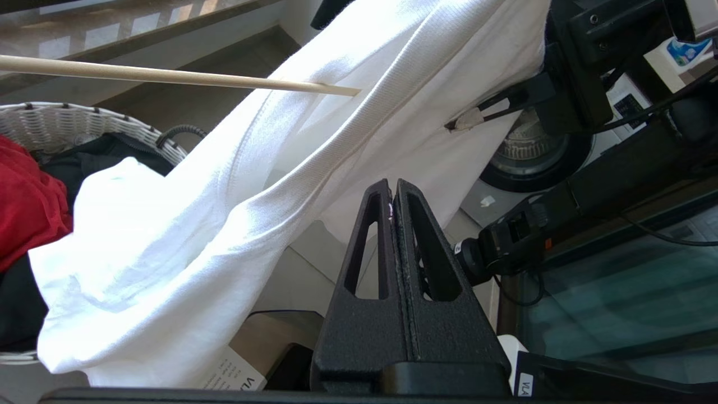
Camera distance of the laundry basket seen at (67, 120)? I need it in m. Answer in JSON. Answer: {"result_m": 0.568}
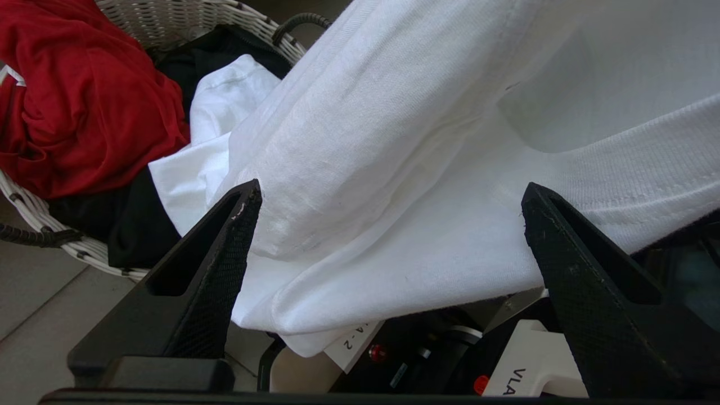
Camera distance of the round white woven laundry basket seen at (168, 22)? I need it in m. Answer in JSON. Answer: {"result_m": 0.500}
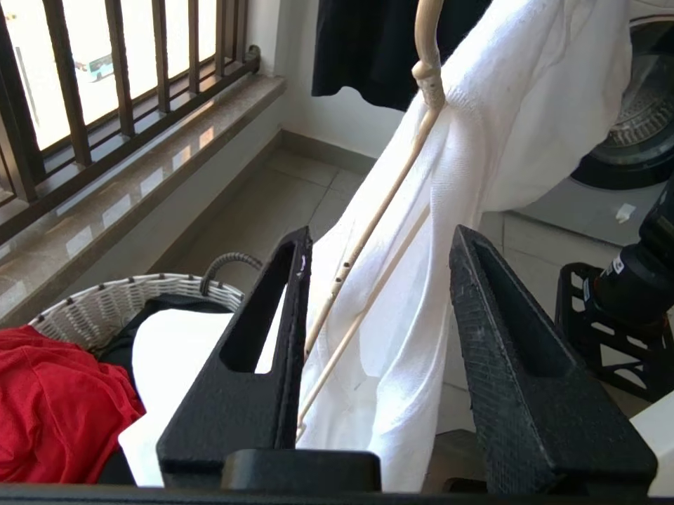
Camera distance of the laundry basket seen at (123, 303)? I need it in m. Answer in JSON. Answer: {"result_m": 0.647}
